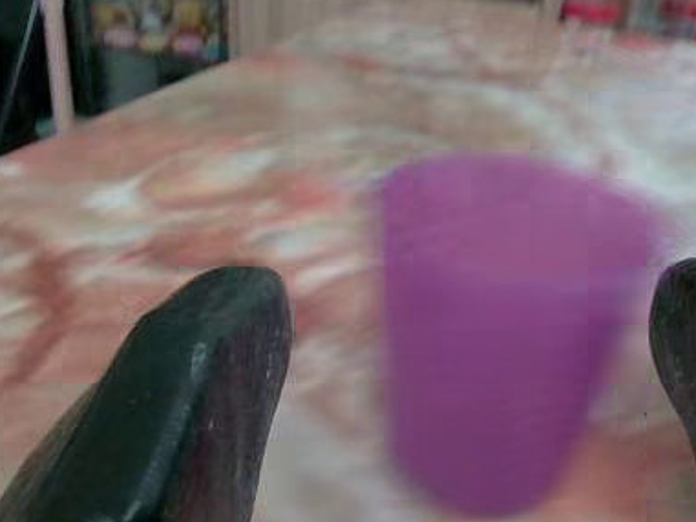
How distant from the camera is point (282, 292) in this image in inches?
4.03

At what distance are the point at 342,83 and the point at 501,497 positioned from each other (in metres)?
0.41

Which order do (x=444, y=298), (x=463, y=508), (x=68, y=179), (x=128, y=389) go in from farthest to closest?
(x=68, y=179), (x=463, y=508), (x=444, y=298), (x=128, y=389)

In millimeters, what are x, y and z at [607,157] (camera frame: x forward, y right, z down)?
(432, 156, -62)

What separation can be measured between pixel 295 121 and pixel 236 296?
38.6cm

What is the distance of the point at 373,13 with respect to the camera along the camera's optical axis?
0.79 metres

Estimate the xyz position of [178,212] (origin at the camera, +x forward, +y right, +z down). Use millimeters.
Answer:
(337, -75, -21)

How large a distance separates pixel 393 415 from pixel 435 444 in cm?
1.6

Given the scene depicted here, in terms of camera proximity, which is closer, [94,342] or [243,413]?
[243,413]

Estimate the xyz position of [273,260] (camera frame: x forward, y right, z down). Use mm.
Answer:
(301, -29, 0)

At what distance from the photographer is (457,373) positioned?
0.17 metres

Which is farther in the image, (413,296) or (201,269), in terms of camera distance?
(201,269)

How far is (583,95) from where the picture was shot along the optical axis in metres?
0.56

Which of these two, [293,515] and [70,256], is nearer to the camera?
[293,515]

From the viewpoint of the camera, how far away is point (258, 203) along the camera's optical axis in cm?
34.9

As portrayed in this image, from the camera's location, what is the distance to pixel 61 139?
0.41 metres

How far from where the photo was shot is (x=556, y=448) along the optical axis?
6.95 inches

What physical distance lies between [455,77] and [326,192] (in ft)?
0.86

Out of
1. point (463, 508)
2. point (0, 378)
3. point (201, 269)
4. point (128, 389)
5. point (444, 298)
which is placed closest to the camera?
point (128, 389)

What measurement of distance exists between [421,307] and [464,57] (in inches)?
20.35

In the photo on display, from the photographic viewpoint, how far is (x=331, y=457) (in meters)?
0.21

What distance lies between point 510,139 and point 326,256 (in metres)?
0.20

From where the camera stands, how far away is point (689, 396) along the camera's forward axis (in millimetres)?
90
